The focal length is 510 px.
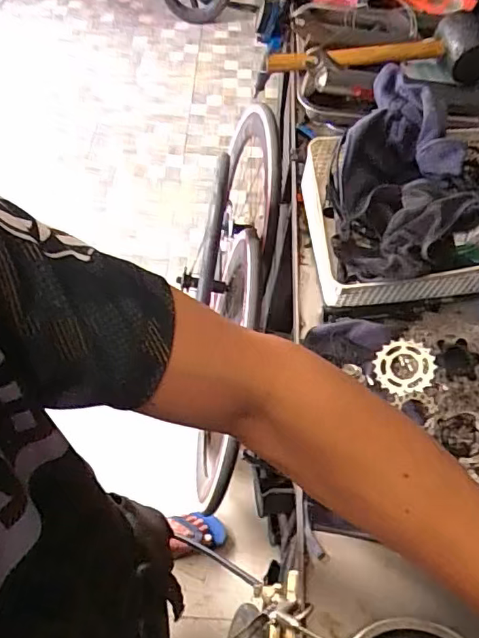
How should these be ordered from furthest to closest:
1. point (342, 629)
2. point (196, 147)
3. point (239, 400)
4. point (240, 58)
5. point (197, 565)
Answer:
1. point (240, 58)
2. point (196, 147)
3. point (197, 565)
4. point (342, 629)
5. point (239, 400)

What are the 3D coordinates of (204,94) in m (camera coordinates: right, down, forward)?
(-0.148, -0.959, 2.213)

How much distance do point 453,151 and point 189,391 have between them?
594mm

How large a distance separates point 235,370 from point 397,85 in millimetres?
610

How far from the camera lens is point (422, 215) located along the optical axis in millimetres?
631

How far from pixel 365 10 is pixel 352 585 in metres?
0.89

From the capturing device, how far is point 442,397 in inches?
24.81

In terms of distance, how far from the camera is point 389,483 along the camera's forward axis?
0.30 metres

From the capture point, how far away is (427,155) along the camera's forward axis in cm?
71.4

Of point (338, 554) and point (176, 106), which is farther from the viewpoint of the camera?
point (176, 106)

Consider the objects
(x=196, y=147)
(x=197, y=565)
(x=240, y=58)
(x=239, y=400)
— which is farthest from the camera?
(x=240, y=58)

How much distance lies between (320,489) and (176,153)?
1943 mm

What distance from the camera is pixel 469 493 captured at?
0.30 meters

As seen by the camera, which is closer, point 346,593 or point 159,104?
point 346,593

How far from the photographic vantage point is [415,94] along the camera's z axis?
72.0 cm

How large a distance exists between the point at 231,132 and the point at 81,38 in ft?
3.02

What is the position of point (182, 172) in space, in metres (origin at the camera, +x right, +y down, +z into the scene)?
(-0.227, -0.585, 2.058)

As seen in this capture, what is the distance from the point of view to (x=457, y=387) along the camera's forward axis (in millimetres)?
634

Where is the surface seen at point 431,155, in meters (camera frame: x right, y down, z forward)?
(0.263, -0.223, 0.713)

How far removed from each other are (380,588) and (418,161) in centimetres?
54.4

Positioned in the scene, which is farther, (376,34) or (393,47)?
(376,34)

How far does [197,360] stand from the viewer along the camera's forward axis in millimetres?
288

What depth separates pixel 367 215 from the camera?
0.73 metres
